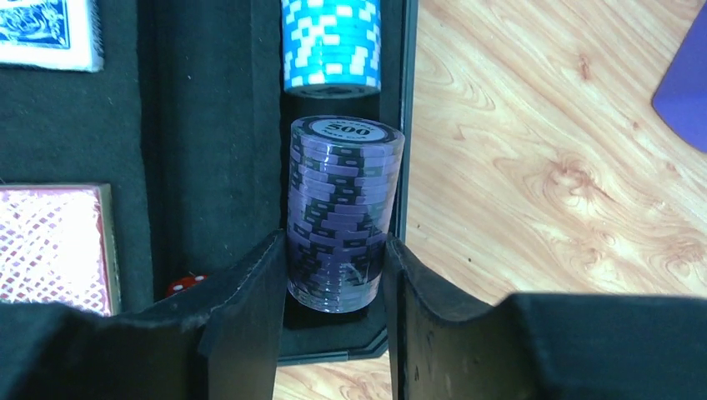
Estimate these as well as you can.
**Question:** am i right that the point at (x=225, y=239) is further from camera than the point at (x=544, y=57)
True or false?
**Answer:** false

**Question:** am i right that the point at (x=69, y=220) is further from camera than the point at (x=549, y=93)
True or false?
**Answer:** false

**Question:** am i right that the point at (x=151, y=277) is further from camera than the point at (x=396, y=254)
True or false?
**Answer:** true

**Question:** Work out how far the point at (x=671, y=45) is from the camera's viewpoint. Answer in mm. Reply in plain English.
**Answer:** Along the camera's viewing axis, the point at (x=671, y=45) is 235 mm out.

